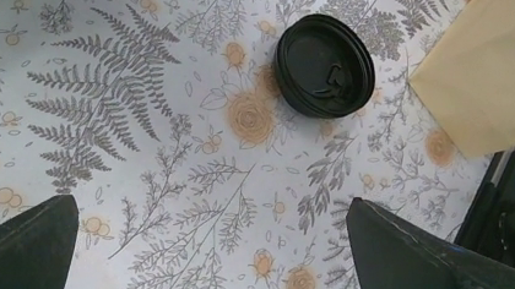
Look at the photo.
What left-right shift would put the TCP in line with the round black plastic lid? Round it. Right 0.09 m
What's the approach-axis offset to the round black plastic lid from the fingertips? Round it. About 0.24 m
